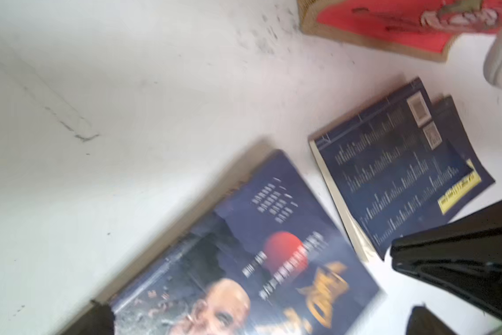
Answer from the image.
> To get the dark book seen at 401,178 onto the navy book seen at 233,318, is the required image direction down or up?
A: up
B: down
B
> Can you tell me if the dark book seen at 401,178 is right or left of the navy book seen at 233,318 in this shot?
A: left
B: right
B
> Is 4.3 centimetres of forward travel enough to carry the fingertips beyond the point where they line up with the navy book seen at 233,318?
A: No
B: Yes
A
